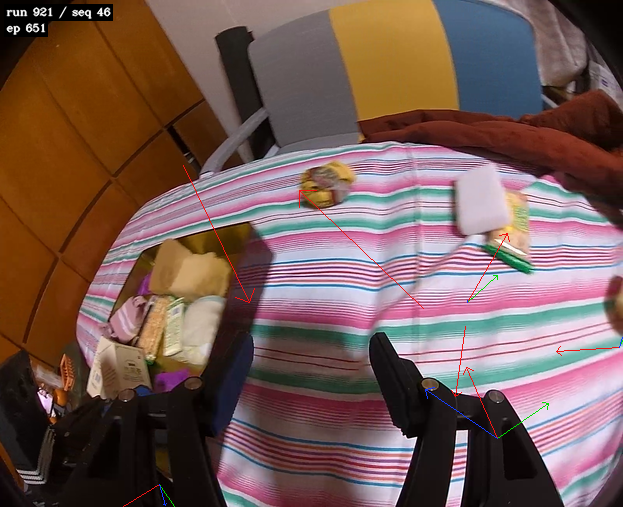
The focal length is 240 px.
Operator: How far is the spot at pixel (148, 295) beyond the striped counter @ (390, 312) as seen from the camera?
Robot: 134 mm
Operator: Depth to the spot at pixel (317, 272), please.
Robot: 246 mm
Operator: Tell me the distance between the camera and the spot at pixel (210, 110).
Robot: 1088 mm
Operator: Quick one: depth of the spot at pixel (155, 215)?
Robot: 558 mm
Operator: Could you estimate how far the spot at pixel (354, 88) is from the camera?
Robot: 642 mm
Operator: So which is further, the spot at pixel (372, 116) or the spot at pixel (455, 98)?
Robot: the spot at pixel (372, 116)
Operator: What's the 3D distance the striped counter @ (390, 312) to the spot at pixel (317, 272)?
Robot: 87 mm
